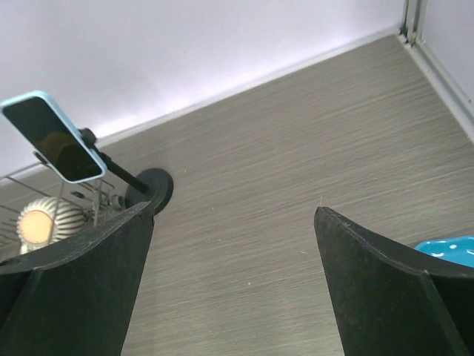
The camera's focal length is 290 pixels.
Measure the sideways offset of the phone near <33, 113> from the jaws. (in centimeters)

26.9 cm left to line up with the phone near <33, 113>.

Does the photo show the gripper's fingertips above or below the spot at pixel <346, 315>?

In the photo, the gripper's fingertips are above the spot at pixel <346, 315>.

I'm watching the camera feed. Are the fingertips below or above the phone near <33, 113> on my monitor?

The fingertips appear below the phone near <33, 113> in the 2D image.

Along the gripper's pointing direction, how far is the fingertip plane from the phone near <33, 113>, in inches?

Roughly 8.9 in.

